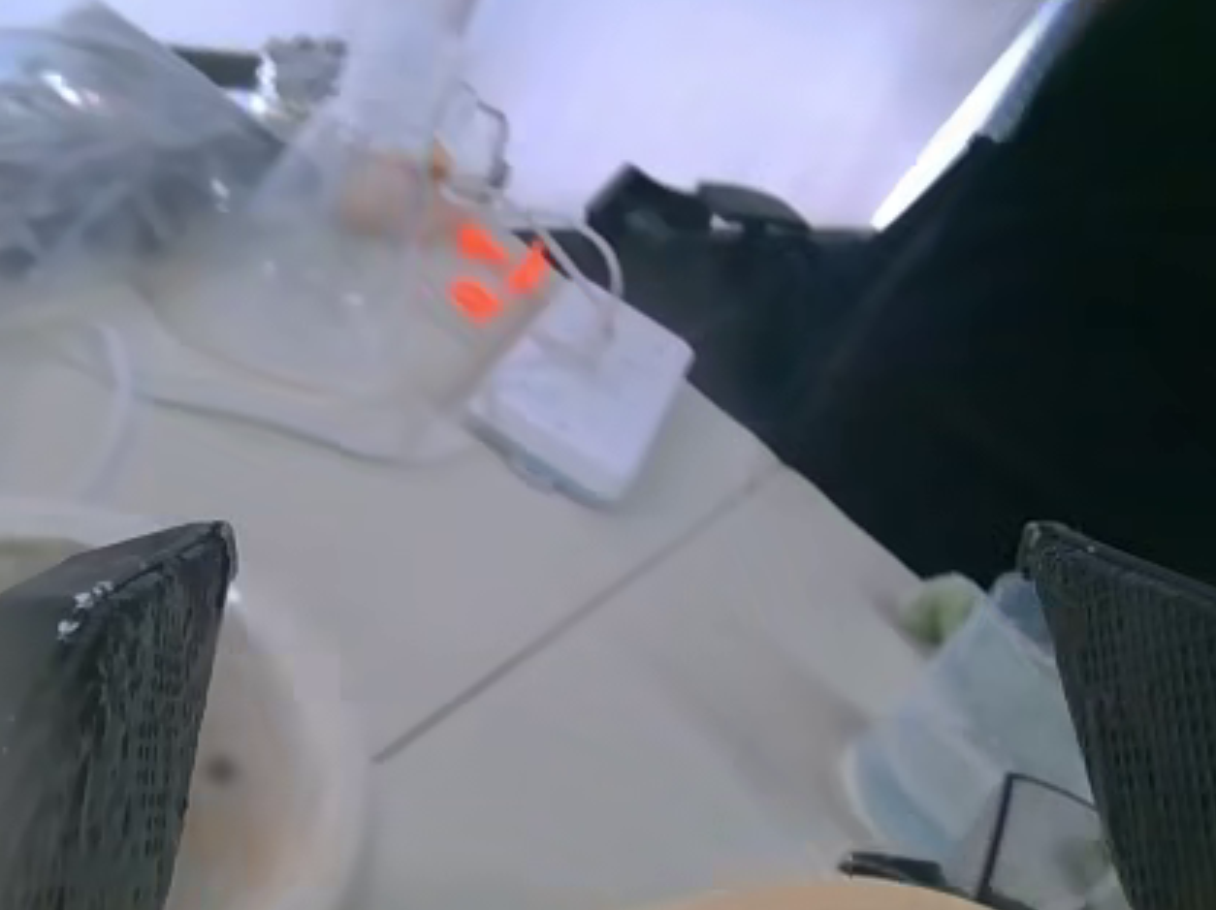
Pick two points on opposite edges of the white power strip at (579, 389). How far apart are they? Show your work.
Actual size: about 8.5 cm
Edge pixels: (513, 350), (655, 435)
Apparent size = sqrt((655 - 513)^2 + (435 - 350)^2) = 165 px
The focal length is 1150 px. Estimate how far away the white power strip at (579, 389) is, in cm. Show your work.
Depth = focal length * actual size / apparent size = 1150 * 8.5 / 165 = 59.2 cm
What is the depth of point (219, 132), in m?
0.55
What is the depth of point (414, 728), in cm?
40.1
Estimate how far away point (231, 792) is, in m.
0.20
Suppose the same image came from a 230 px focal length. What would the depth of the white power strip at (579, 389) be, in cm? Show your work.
Depth = focal length * actual size / apparent size = 230 * 8.5 / 165 = 11.8 cm
